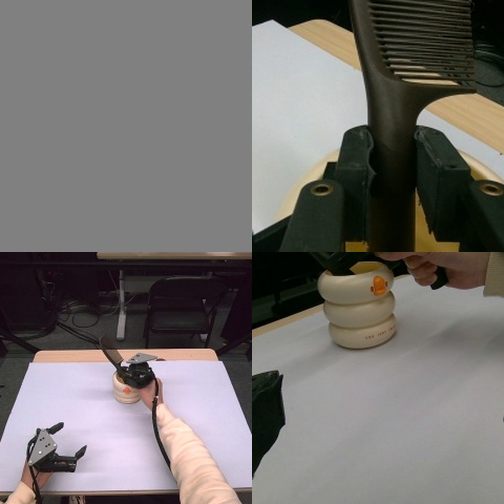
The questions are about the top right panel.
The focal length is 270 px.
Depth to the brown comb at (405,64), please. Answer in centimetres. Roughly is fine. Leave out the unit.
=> 8
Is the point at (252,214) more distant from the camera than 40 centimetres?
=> no
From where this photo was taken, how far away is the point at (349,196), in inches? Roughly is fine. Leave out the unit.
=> 3
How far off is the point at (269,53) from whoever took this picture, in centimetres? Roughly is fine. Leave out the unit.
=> 36
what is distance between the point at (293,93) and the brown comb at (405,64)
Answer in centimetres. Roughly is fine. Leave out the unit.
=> 24
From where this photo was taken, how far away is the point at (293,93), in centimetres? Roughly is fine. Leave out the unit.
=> 30
